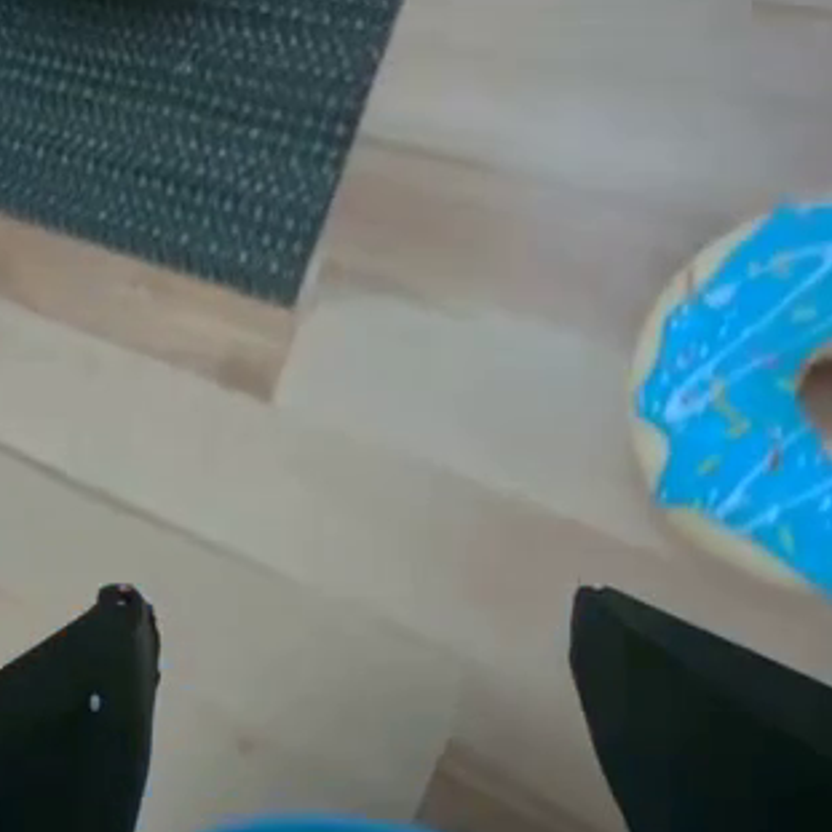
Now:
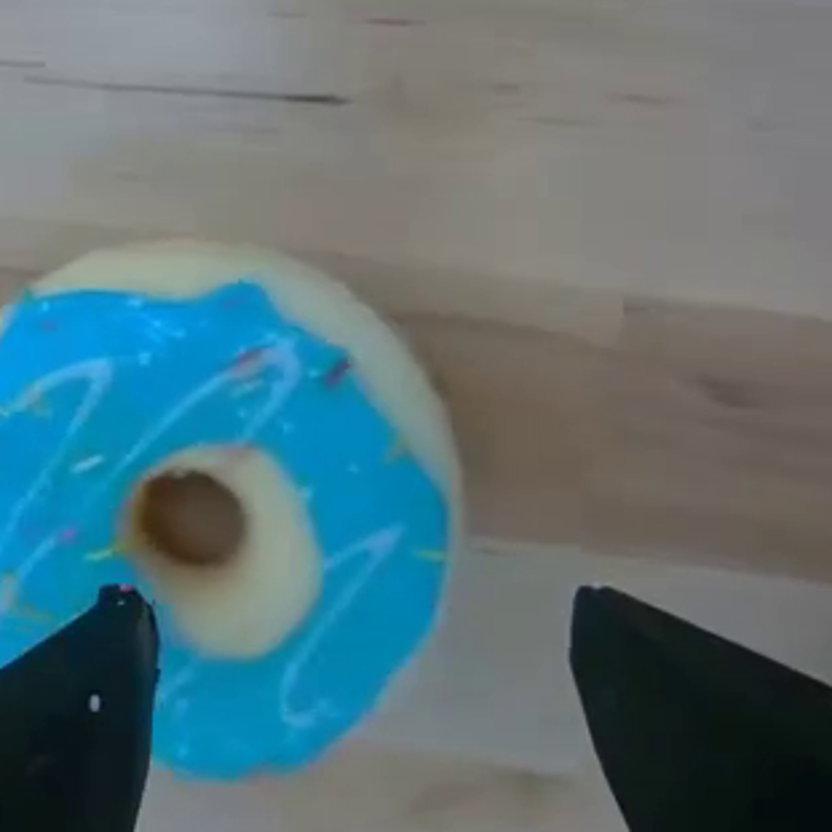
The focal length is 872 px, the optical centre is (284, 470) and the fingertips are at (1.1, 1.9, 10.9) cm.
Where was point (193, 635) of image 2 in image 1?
out of view
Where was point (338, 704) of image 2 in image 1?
out of view
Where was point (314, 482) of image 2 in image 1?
out of view
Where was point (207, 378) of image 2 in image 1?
out of view
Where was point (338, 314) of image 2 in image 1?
out of view
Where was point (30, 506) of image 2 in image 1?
[755, 333]
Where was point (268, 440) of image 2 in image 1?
out of view
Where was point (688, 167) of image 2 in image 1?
out of view
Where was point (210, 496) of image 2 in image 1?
out of view
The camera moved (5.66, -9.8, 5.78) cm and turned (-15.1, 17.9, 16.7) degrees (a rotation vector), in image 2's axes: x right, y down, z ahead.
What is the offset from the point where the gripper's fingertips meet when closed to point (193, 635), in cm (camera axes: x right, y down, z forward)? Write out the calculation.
In image 1: out of view, so can't triangulate
Depth by eye ≈ 12.8 cm
Right of the camera = (x − centre x) × depth ÷ focal length = (193 − 284) × 12.8 ÷ 872 = -1.3 cm
Down from the camera = (y − centre y) × depth ÷ focal length = (635 − 470) × 12.8 ÷ 872 = 2.4 cm
Offset = (right, down, depth) − fingertips = (-1.3, 2.4, 12.8) − (1.1, 1.9, 10.9) = (-2.4, 0.5, 1.9) cm
Between the fingers? no
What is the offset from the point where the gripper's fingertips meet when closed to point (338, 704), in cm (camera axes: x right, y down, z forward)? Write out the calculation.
In image 1: out of view, so can't triangulate
Depth by eye ≈ 12.7 cm
Right of the camera = (x − centre x) × depth ÷ focal length = (338 − 284) × 12.7 ÷ 872 = 0.8 cm
Down from the camera = (y − centre y) × depth ÷ focal length = (704 − 470) × 12.7 ÷ 872 = 3.4 cm
Offset = (right, down, depth) − fingertips = (0.8, 3.4, 12.7) − (1.1, 1.9, 10.9) = (-0.3, 1.5, 1.8) cm
Between the fingers? no
